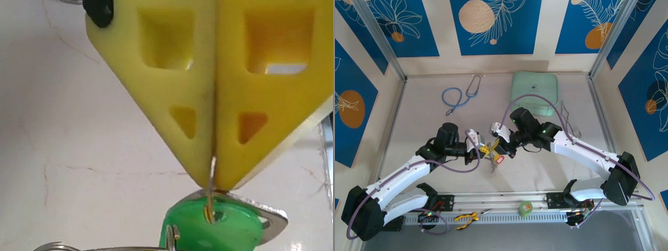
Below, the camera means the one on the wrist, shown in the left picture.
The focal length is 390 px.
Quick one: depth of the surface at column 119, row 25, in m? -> 0.069 m
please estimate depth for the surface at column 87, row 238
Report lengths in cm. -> 27.2 cm
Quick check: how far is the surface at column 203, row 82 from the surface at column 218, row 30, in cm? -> 0.9 cm
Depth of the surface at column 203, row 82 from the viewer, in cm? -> 6.6 cm
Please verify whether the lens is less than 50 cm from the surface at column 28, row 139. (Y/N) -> Y
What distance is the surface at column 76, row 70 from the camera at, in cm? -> 38.4 cm
